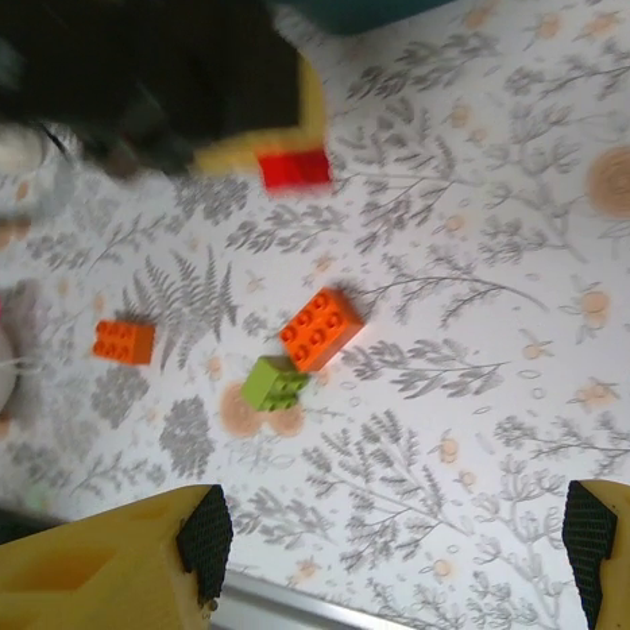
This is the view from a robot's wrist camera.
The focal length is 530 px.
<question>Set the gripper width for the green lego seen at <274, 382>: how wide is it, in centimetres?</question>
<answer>4 centimetres</answer>
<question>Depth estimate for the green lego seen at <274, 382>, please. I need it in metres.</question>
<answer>0.33 metres</answer>
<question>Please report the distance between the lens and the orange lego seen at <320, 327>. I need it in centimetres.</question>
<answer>33 centimetres</answer>
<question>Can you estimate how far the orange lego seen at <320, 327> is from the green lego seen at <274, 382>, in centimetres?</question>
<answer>5 centimetres</answer>
